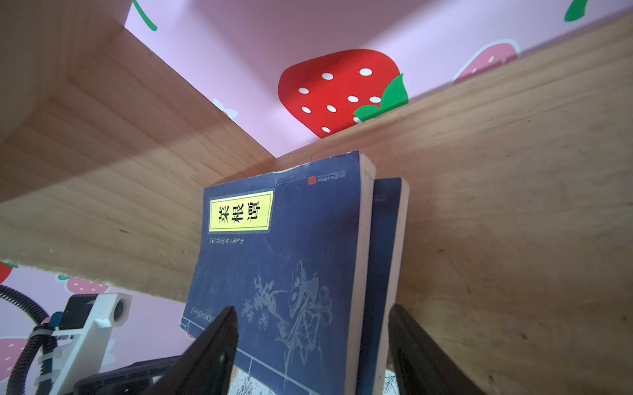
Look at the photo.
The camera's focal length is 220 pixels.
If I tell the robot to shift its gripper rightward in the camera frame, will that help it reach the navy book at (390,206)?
yes
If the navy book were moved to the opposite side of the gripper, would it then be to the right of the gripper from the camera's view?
no
